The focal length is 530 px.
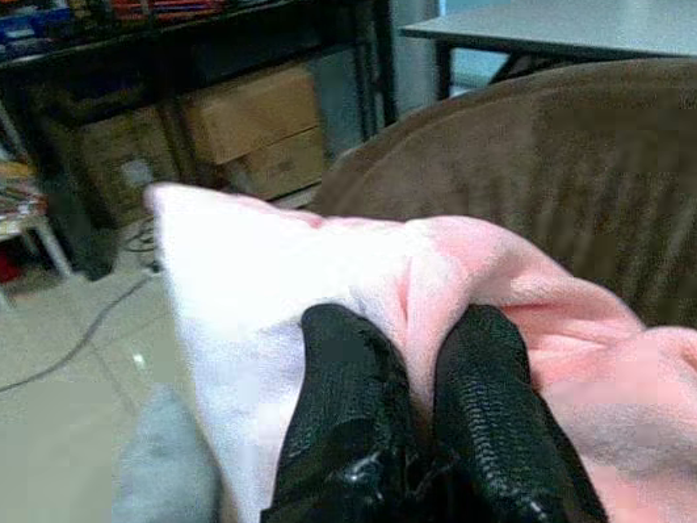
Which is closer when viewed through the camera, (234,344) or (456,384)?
(456,384)

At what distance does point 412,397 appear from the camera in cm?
7.3

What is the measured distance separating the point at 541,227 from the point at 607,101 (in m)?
0.17

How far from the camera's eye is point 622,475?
0.07 m

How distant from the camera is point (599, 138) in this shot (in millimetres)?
622

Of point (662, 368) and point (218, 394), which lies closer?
point (662, 368)

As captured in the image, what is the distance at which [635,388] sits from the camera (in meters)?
0.08

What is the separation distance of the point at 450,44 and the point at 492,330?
3.265 feet

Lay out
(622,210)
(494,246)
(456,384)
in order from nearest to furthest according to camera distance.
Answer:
(456,384) < (494,246) < (622,210)

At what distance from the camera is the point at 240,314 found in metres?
0.12

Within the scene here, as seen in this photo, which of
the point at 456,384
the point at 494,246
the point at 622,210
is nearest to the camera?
the point at 456,384

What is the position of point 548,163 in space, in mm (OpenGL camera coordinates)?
(248, 121, -653)

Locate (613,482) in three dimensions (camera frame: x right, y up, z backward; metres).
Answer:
(0.037, -0.031, -0.073)

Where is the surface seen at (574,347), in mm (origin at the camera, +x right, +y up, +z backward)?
(42, -16, -97)

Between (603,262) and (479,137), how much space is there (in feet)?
0.72

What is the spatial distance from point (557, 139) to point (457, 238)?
2.018 ft

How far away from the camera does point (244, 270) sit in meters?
0.13

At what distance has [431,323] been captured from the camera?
0.08 meters

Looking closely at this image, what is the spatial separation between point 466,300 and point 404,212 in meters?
0.62

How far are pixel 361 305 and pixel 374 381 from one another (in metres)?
0.03

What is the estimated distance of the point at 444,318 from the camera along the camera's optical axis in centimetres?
8.1

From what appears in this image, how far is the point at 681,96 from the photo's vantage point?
581 millimetres
